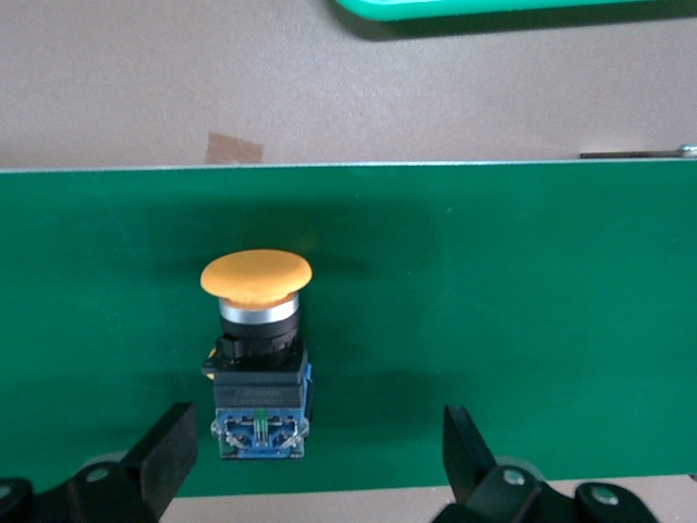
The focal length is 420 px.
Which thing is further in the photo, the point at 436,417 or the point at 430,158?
the point at 430,158

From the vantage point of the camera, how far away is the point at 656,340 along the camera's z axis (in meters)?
0.184

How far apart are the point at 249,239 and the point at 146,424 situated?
0.095 meters

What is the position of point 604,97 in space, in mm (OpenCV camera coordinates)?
(135, -88, 223)

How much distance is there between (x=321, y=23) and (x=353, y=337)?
15.5 centimetres

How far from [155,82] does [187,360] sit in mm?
142

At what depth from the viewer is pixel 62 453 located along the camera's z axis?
18.4 centimetres

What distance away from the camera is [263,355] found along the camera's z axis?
0.150 meters

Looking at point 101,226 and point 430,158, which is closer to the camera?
point 101,226

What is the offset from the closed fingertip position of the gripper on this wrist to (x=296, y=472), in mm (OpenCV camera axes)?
(-14, 35, 26)

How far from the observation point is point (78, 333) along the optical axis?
0.171 metres

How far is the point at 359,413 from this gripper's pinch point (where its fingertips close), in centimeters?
2.6

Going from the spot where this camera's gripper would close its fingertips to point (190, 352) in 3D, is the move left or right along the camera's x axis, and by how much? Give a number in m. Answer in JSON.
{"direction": "left", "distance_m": 0.056}

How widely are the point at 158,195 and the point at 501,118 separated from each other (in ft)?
0.571

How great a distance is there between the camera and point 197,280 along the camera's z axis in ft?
0.552

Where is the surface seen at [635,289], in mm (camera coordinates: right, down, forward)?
(121, 11, 178)

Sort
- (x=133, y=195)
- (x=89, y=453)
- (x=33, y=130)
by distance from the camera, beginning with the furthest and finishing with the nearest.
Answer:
(x=33, y=130) > (x=89, y=453) > (x=133, y=195)

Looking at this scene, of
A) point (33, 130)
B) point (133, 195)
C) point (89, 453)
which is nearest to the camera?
point (133, 195)

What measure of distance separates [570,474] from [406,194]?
6.08 inches

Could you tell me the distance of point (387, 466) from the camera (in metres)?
0.191

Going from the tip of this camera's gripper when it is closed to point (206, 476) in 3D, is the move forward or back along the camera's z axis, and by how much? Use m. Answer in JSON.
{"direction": "forward", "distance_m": 0.025}

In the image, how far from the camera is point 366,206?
0.540ft

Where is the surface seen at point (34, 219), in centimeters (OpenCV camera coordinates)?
(-12.1, -1.7, 15.9)

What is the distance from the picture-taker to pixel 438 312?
17.6cm

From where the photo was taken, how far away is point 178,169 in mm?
158

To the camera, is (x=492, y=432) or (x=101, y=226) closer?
(x=101, y=226)

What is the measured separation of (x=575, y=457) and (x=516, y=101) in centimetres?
17.9
